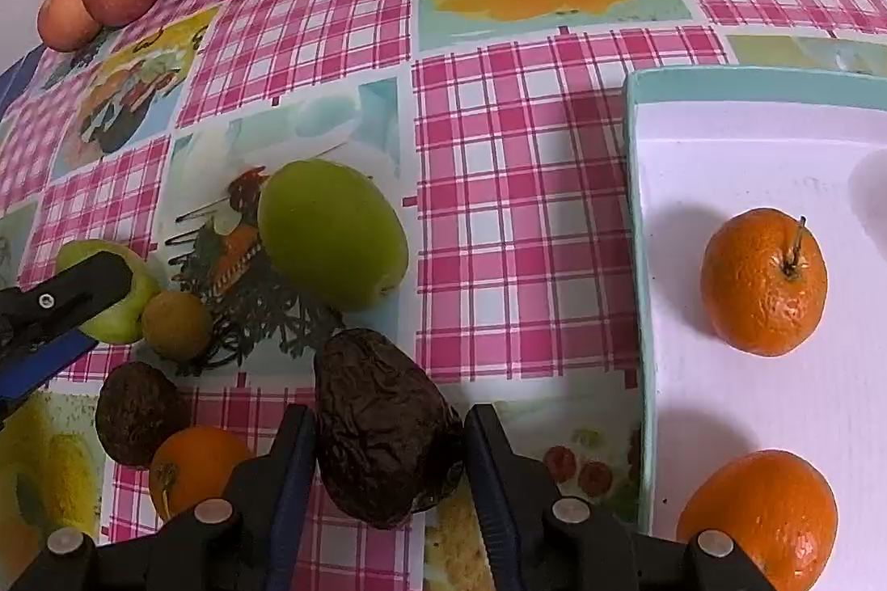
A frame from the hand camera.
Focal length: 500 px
How wide is the large green fruit near [333, 234] where the fingers would close on it?
1: 24 mm
2: 10 mm
3: 16 mm
4: 37 mm
4: 37 mm
Need the closer of the small brown fruit near [175, 324] and the dark wrinkled avocado near [384, 428] to the camera.
1: the dark wrinkled avocado
2: the small brown fruit
1: the dark wrinkled avocado
What's the range from the camera to the large green fruit near [333, 234]?
1: 19 mm
2: 69 mm
3: 131 mm
4: 36 mm
3: 131 mm
